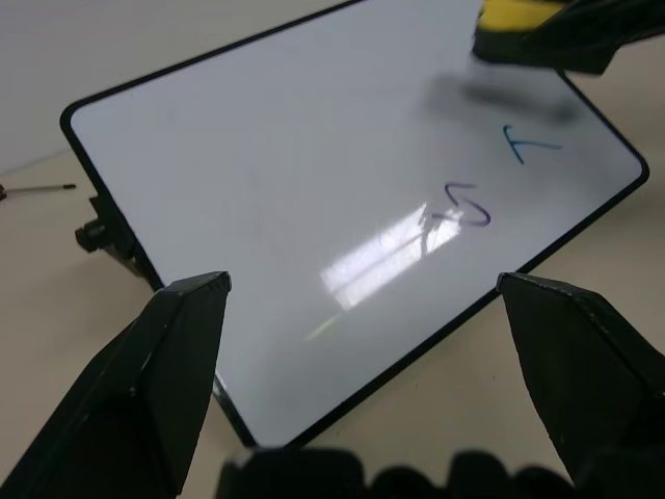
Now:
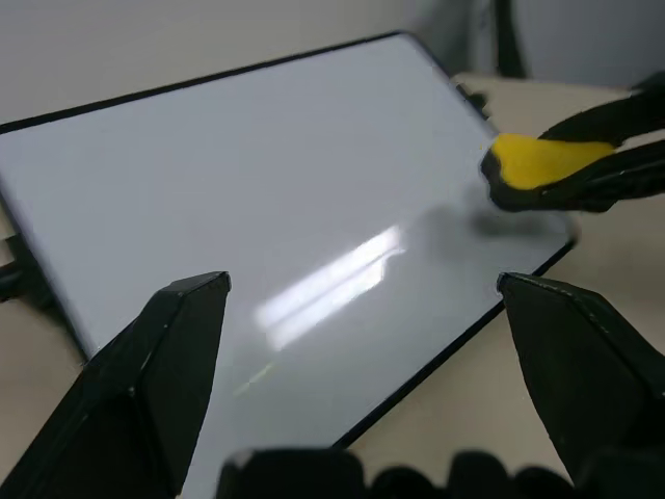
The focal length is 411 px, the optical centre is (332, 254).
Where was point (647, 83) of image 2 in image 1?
out of view
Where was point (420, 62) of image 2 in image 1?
out of view
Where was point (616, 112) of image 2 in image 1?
out of view
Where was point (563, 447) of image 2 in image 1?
on the gripper
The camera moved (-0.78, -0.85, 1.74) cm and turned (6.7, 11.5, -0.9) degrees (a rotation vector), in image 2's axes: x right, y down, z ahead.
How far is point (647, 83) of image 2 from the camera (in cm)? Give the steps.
Match in image 1: out of view, so can't triangulate
Estimated depth ≈ 21.7 cm
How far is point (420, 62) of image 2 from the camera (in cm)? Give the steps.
Match in image 1: out of view, so can't triangulate
Estimated depth ≈ 30.8 cm
